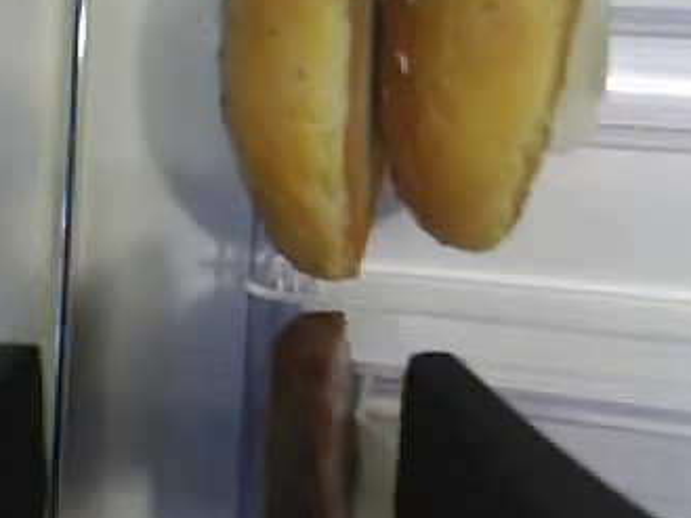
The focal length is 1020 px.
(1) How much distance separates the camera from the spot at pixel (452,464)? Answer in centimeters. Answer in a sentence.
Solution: Along the camera's viewing axis, the spot at pixel (452,464) is 10.2 cm out.
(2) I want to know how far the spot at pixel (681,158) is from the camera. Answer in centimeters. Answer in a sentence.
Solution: The spot at pixel (681,158) lies at roughly 26.4 cm from the camera.
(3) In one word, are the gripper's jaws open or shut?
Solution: Open
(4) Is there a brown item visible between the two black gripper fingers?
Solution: Yes, a brown item is visible between the black fingers.
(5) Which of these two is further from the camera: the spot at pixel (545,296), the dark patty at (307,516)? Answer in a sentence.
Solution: Out of the spot at pixel (545,296) and the dark patty at (307,516), the one further from the camera is the spot at pixel (545,296).
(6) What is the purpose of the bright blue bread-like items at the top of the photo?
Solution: They are golden brown, not blue.
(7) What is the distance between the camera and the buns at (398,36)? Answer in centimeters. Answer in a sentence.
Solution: Measured from the camera, the buns at (398,36) is 19.0 cm away.
